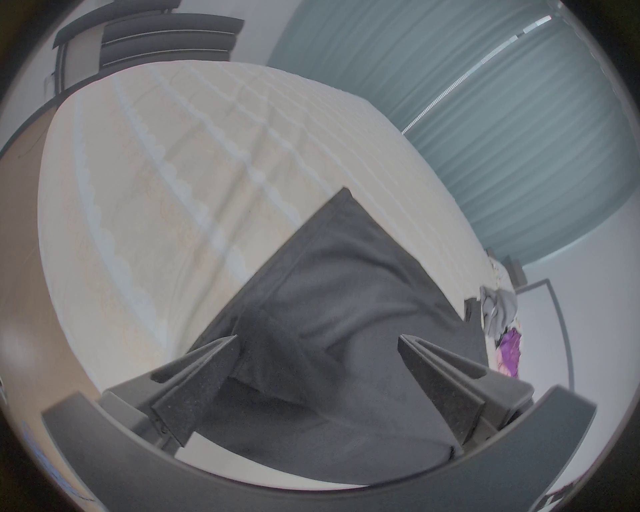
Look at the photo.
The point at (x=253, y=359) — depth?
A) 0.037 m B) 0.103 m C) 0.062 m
B
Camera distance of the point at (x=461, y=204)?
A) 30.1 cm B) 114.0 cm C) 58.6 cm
B
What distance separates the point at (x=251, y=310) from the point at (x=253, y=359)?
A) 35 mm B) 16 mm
A
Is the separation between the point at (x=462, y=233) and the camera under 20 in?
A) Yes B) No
B
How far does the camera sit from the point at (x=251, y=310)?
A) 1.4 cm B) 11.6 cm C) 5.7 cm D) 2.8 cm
B
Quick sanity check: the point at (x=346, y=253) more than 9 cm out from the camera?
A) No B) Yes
B
